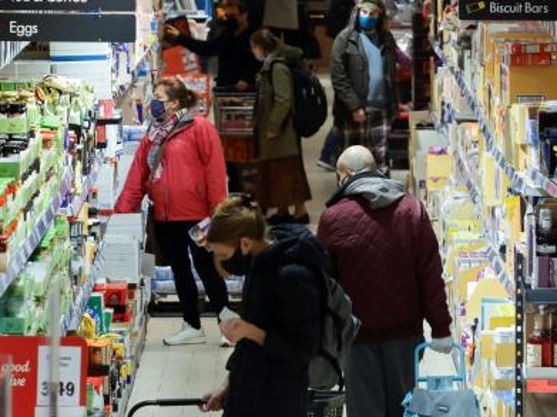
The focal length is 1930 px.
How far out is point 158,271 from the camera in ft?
40.9

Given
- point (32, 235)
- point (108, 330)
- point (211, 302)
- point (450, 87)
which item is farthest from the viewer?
point (450, 87)

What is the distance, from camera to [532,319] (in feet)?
22.9

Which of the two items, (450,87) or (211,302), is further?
(450,87)

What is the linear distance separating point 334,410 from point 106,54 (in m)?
4.45

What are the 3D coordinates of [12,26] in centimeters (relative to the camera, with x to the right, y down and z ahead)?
(-138, -94, 1010)

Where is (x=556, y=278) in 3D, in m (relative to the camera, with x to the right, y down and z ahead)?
(0.99, 0.25, 6.81)

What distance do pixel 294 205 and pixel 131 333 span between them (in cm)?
338

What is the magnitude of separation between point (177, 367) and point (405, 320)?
3.09 m

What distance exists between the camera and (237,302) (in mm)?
11553

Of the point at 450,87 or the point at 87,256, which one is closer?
the point at 87,256

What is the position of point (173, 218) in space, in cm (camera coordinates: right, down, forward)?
(-61, 6, 1123)

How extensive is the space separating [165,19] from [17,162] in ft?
33.6

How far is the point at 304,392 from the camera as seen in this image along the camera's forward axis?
6754 millimetres

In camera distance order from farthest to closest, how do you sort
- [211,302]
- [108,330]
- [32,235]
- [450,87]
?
[450,87]
[211,302]
[108,330]
[32,235]

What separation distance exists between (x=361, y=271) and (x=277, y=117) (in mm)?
5447

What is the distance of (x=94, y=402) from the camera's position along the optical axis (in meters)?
8.09

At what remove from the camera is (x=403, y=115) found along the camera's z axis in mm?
18384

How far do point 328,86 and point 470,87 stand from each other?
448 inches

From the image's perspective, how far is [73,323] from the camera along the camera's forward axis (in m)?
8.69

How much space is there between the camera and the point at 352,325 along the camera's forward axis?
23.4ft

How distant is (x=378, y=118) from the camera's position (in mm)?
15226
